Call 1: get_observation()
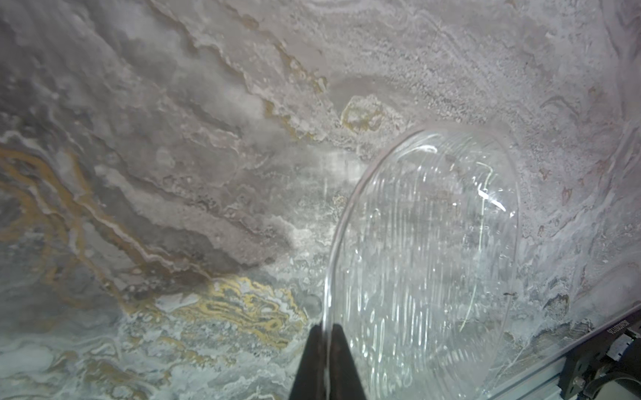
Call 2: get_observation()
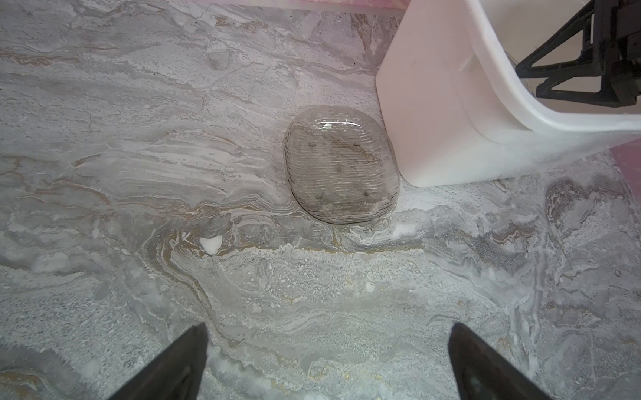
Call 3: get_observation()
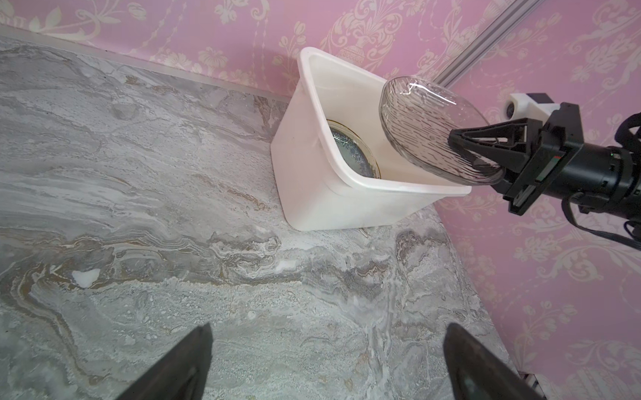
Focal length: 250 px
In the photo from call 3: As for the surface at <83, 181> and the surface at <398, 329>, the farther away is the surface at <398, 329>.
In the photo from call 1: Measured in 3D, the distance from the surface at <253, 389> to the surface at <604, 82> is 30 cm.
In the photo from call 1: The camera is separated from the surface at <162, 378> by 12 cm.
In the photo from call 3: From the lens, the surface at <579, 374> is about 53 cm away.
